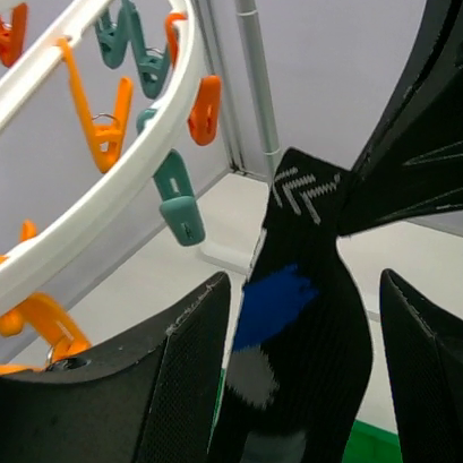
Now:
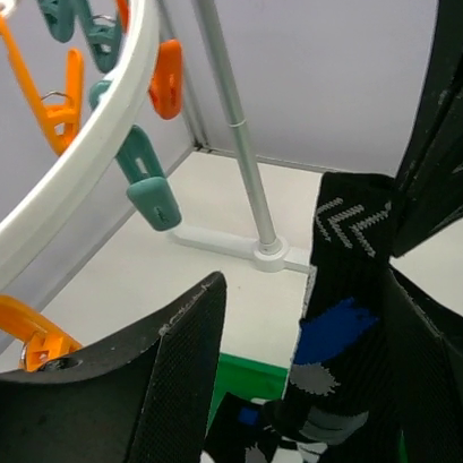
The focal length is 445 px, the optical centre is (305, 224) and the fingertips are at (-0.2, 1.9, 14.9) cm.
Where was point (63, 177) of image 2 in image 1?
[107, 190]
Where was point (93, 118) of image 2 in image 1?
[138, 141]
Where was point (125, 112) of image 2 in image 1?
[166, 137]
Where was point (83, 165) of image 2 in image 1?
[124, 182]
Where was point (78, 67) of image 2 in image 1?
[128, 93]
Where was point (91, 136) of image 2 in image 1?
[134, 156]
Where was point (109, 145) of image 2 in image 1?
[149, 165]
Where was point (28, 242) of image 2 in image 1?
[69, 248]
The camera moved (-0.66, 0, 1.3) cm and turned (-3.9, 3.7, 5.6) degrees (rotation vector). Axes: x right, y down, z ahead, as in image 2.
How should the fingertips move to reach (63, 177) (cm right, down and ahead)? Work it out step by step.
Same point in image 1: (107, 190)
Lens distortion: small
Without the rotation = (107, 190) rotated by (3.9, -3.7, -5.6) degrees = (66, 180)
Disparity in x = 66 − 63 = 3 px, too small to triangulate
Depth ≈ 13.5 cm
Right of the camera = (x − centre x) × depth ÷ focal length = (63 − 305) × 13.5 ÷ 445 = -7.3 cm
Down from the camera = (y − centre y) × depth ÷ focal length = (177 − 224) × 13.5 ÷ 445 = -1.4 cm
Offset = (right, down, depth) − fingertips = (-7.3, -1.4, 13.5) − (-0.2, 1.9, 14.9) = (-7.1, -3.3, -1.4) cm
If I closed now, would that point be between the fingertips? no
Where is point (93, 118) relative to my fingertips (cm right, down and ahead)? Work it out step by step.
Same point in image 1: (138, 141)
Lens distortion: small
Without the rotation = (138, 141) rotated by (3.9, -3.7, -5.6) degrees = (92, 125)
Disparity in y = 125 − 118 = 7 px, too small to triangulate
Depth ≈ 14.7 cm
Right of the camera = (x − centre x) × depth ÷ focal length = (93 − 305) × 14.7 ÷ 445 = -7.0 cm
Down from the camera = (y − centre y) × depth ÷ focal length = (118 − 224) × 14.7 ÷ 445 = -3.5 cm
Offset = (right, down, depth) − fingertips = (-7.0, -3.5, 14.7) − (-0.2, 1.9, 14.9) = (-6.8, -5.4, -0.2) cm
If I closed now, would that point be between the fingertips? no
